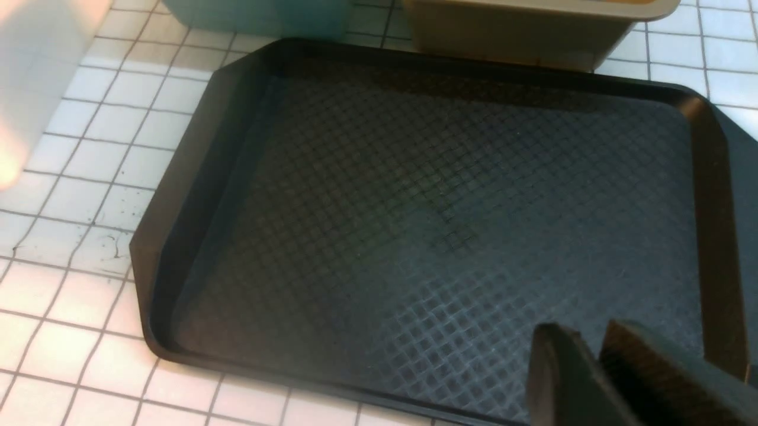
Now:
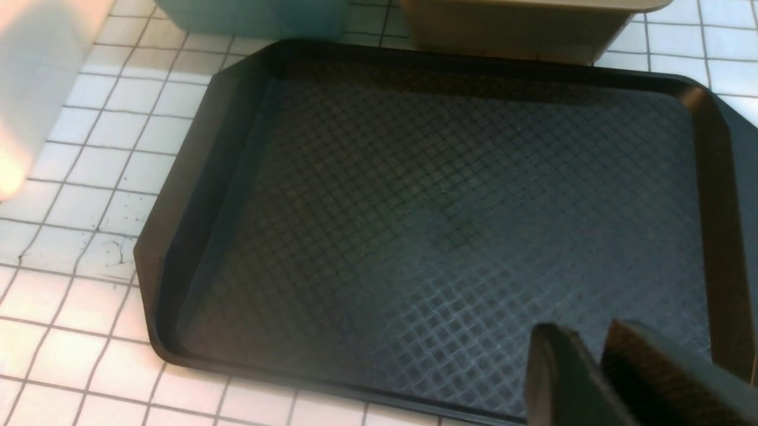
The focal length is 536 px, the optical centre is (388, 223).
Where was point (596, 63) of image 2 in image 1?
[596, 70]
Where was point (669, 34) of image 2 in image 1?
[669, 43]
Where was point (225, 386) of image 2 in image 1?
[218, 383]
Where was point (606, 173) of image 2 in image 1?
[604, 179]
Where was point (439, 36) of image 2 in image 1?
[441, 39]
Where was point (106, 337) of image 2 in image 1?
[100, 331]
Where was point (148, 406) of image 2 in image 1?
[140, 401]
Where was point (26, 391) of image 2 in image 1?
[18, 384]
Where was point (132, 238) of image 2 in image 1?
[128, 232]
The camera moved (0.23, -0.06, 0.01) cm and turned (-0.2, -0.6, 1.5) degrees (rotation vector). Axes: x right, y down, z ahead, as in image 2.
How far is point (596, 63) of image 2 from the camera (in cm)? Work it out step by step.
Same point in image 1: (596, 70)
Lens distortion: small
Corrected for the turn = (596, 70) rotated by (0.2, 0.6, -1.5) degrees = (599, 62)
Disparity in x = 599 - 596 = 3 px, too small to triangulate
Depth by eye ≈ 48.9 cm
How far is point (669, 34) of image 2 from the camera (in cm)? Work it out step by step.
Same point in image 1: (669, 43)
Lens distortion: small
Corrected for the turn = (669, 43) rotated by (0.2, 0.6, -1.5) degrees = (672, 32)
Disparity in x = 672 - 669 = 3 px, too small to triangulate
Depth by eye ≈ 50.3 cm
